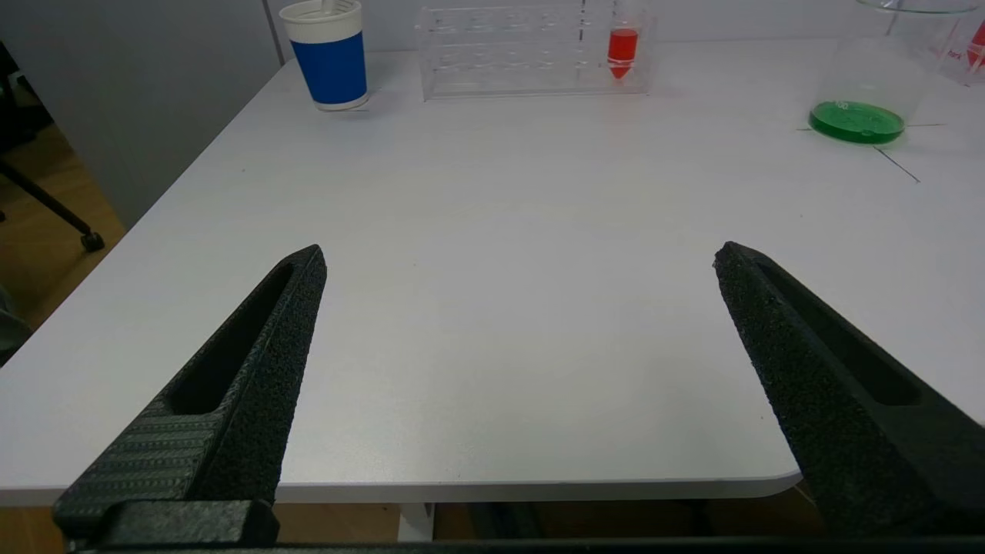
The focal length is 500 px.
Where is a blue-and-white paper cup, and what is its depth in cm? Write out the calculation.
Location: (326, 35)
Edges: (296, 57), (363, 52)
Apparent size = sqrt((363 - 296)^2 + (57 - 52)^2) = 67 px
Physical size ≈ 6.5 cm
Distance from the camera = focal length * physical size / apparent size = 500 * 6.5 / 67 = 48.5 cm
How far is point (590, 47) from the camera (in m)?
0.531
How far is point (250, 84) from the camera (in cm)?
78.6
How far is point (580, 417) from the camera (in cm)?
23.5
